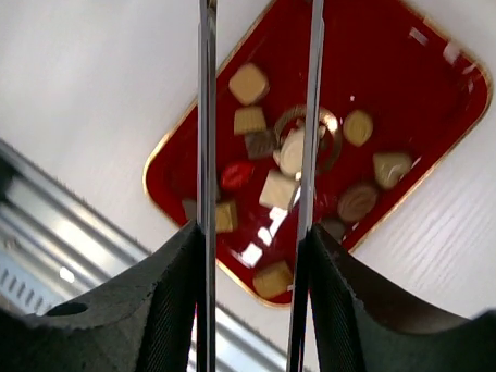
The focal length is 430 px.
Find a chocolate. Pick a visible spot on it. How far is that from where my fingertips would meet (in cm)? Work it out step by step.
Where the fingertips would meet: pixel (253, 229), depth ≈ 14.9 cm
Chocolate: pixel (277, 190), depth ≈ 32.8 cm
Forward = object depth - fingertip depth = 32.8 - 14.9 = 17.9 cm
Right of the fingertips ≈ 1.5 cm
Down from the fingertips ≈ -0.8 cm
Straight-line distance = sqrt(forward^2 + right^2 + down^2) = sqrt(17.9^2 + 1.5^2 + (-0.8)^2) = 18.0 cm
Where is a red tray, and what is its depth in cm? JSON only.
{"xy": [406, 64], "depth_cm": 31.1}
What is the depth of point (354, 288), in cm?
8.8
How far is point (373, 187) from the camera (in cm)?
31.9
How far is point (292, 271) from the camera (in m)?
0.348
